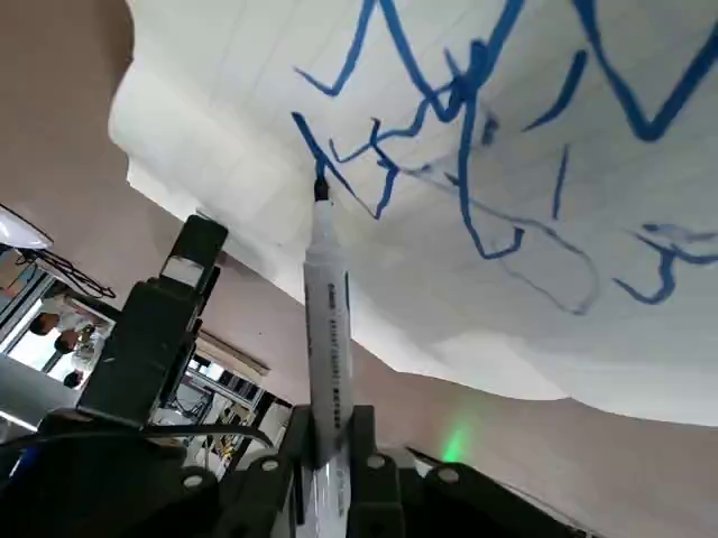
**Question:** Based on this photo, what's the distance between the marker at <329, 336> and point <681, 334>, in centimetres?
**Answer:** 9.8 centimetres

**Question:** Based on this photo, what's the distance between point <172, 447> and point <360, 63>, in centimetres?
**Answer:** 22.1 centimetres

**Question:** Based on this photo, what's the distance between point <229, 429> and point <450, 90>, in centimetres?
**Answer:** 20.6 centimetres

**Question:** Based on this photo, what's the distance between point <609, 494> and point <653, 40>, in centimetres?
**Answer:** 41.4 centimetres

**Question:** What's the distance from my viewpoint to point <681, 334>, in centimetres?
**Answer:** 11.6 centimetres

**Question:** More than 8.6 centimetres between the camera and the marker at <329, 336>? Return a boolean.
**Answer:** True

